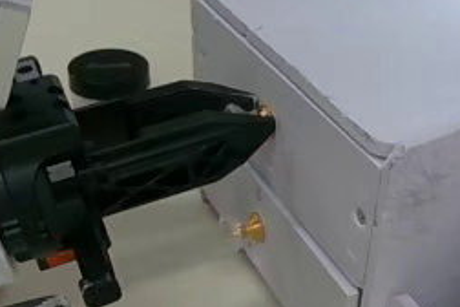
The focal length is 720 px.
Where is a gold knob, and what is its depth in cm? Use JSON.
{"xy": [252, 231], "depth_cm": 31.1}
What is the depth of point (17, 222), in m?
0.229
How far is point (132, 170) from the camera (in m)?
0.244
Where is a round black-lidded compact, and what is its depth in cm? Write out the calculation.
Position in the image: (110, 74)
Opposite edges: (70, 74), (148, 74)
Size in the image = 148 - 70 = 78 px
Actual size ~ 4.9 cm
Depth = focal length * actual size / size in the image = 720 * 4.9 / 78 = 45.2 cm
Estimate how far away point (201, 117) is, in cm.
25.8
